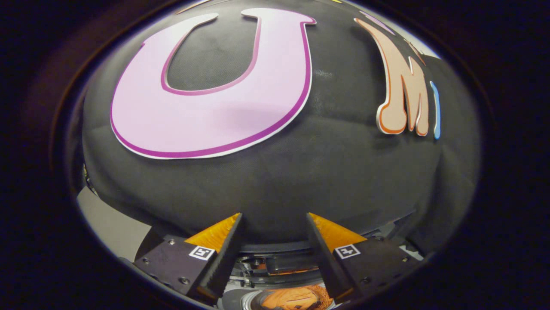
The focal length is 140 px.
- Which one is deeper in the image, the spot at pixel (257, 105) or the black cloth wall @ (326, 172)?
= black cloth wall @ (326, 172)
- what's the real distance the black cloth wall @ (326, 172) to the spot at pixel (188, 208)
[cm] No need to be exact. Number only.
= 18
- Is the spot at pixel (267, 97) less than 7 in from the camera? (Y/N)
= Y.
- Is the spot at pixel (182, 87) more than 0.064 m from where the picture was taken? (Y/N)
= Y.
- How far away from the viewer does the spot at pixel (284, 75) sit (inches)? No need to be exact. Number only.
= 5
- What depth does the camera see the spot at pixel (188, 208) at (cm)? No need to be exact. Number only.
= 14
